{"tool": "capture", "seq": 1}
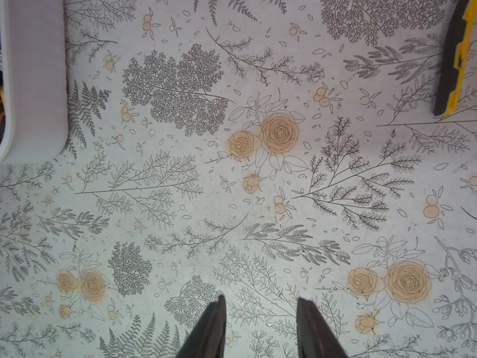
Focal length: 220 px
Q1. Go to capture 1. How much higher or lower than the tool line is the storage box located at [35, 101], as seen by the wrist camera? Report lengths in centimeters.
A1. 6.4 cm up.

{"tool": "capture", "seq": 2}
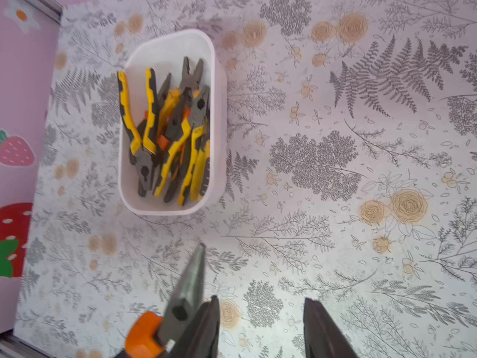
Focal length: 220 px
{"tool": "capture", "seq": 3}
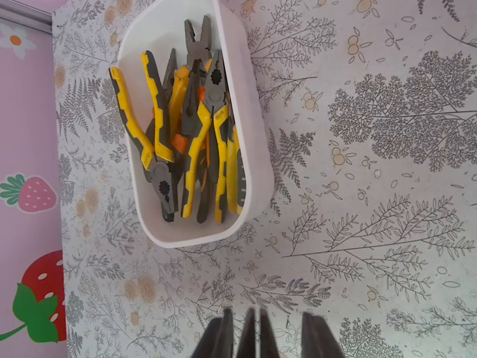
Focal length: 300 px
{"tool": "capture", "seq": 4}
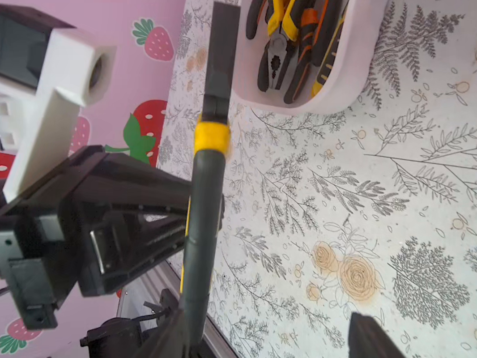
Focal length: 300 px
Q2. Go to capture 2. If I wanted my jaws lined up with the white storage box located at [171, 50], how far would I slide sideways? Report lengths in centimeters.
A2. 14.4 cm to the left.

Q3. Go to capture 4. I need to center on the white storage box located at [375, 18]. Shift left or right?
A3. Right.

